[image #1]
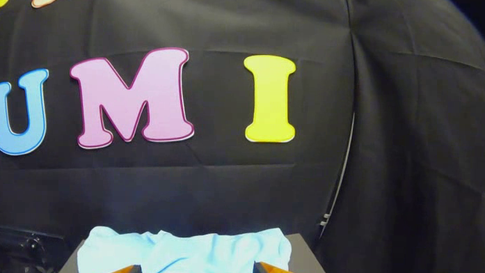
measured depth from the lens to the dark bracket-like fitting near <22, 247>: 0.242 m
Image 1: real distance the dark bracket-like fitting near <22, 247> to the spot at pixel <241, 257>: 0.451 m
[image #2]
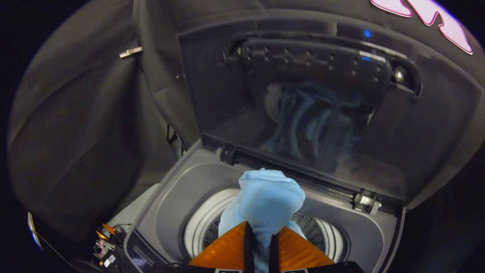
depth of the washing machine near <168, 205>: 0.253 m
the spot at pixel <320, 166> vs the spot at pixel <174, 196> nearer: The spot at pixel <320, 166>
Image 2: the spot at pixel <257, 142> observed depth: 0.263 m
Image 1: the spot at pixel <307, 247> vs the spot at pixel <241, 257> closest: The spot at pixel <241, 257>
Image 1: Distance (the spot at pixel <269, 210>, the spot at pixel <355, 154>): 0.369 m
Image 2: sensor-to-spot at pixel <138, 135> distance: 0.874 m
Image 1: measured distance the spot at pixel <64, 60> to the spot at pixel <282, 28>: 0.676 m
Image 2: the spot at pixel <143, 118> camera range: 0.844 m
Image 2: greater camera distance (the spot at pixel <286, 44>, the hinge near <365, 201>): The hinge near <365, 201>
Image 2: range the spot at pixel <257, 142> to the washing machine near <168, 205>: 0.191 m
